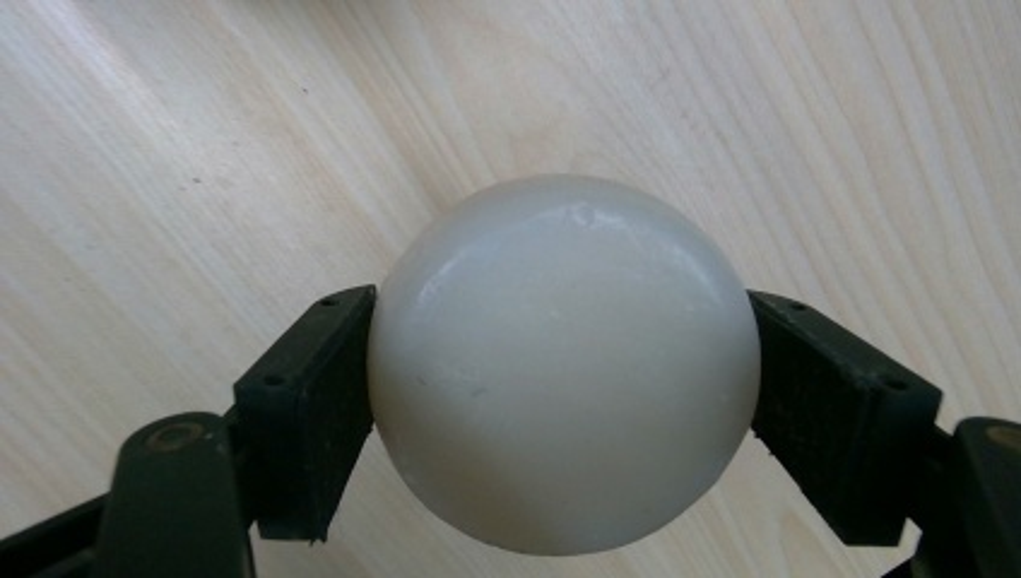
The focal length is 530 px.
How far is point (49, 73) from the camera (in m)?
0.149
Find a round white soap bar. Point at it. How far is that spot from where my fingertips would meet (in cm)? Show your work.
Where the fingertips would meet: pixel (551, 319), depth: about 11.2 cm
Round white soap bar: pixel (564, 340), depth: about 7.8 cm
Ahead = object depth - fingertip depth = 7.8 - 11.2 = -3.4 cm
Right of the fingertips: about -0.1 cm
Down from the fingertips: about 0.1 cm
Distance = sqrt(ahead^2 + right^2 + down^2) = sqrt((-3.4)^2 + (-0.1)^2 + 0.1^2) = 3.4 cm
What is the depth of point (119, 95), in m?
0.152
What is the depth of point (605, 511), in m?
0.085
